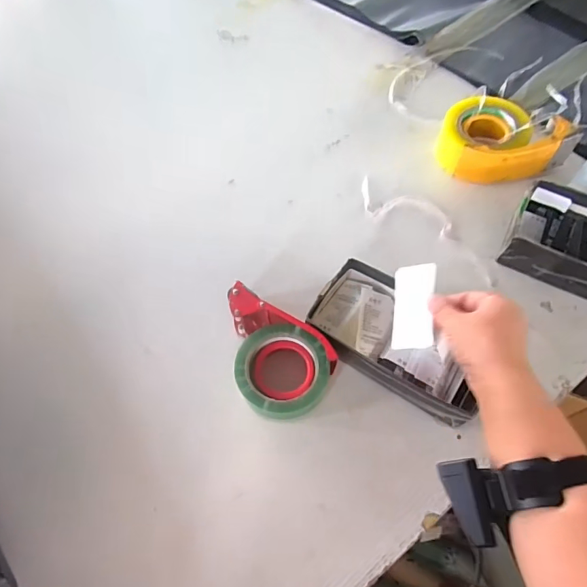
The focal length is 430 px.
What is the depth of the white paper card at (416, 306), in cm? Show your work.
Endpoints: (415, 265), (413, 349)
True span ≈ 9.3 cm
Span in pixels = √((415 - 413)² + (349 - 265)²) = 84 px
Distance = focal length × true span / span in pixels = 430 × 9.3 / 84 = 47.6 cm
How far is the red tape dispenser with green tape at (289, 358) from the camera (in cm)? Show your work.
Endpoints: (236, 281), (307, 413)
True span ≈ 17.6 cm
Span in pixels = √((307 - 236)² + (413 - 281)²) = 150 px
Distance = focal length × true span / span in pixels = 430 × 17.6 / 150 = 50.5 cm
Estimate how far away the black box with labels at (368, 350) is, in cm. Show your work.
Endpoints: (333, 277), (465, 423)
True span ≈ 23.5 cm
Span in pixels = √((465 - 333)² + (423 - 277)²) = 197 px
Distance = focal length × true span / span in pixels = 430 × 23.5 / 197 = 51.3 cm
